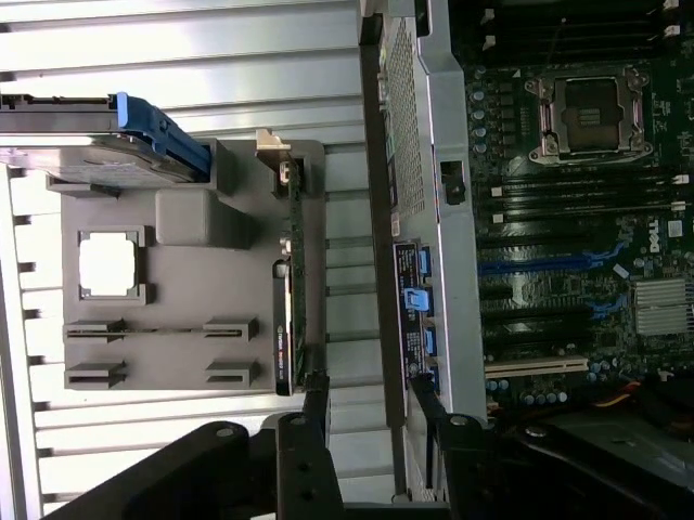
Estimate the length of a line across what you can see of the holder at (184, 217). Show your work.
True size: about 2.9 cm
Edge pixels: (205, 246), (207, 189)
Apparent size = sqrt((207 - 205)^2 + (246 - 189)^2) = 57 px
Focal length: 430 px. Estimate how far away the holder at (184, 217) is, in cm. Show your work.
Depth = focal length * true size / apparent size = 430 * 2.9 / 57 = 21.9 cm
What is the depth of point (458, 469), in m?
0.086
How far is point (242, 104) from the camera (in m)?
0.358
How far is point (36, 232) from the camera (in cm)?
35.8
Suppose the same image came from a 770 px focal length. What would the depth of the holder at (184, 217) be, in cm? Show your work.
Depth = focal length * true size / apparent size = 770 * 2.9 / 57 = 39.2 cm
